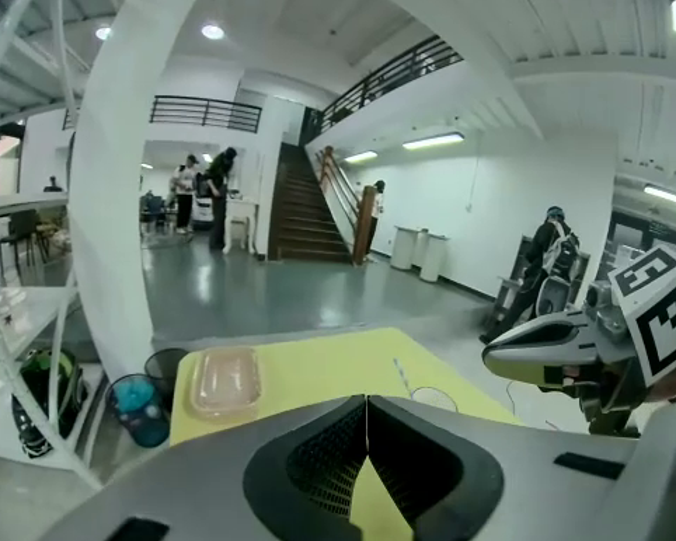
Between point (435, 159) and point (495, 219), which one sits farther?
point (435, 159)

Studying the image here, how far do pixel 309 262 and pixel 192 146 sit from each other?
502.8 cm

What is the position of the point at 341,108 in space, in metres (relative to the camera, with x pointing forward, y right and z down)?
(4.510, -0.007, -3.890)

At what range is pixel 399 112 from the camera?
108.40 inches

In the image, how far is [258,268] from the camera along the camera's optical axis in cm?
252.6

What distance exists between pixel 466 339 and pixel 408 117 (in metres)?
3.302

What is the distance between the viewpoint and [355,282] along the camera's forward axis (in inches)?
101.38

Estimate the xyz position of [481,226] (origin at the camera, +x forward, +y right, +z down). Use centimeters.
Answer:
(271.4, 210.4, -70.4)

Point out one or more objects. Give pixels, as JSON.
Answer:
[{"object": "cup", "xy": [432, 401]}]

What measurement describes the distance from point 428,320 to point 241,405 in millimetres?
1865

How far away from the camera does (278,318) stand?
1480 millimetres

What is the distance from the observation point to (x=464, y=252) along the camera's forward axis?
2977mm

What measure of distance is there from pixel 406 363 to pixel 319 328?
979 mm

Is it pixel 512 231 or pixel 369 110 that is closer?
pixel 512 231

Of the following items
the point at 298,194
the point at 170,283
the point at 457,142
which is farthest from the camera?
the point at 298,194

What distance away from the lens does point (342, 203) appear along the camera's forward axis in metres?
4.036

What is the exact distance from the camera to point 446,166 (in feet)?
10.510

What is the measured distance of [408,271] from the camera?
145.20 inches
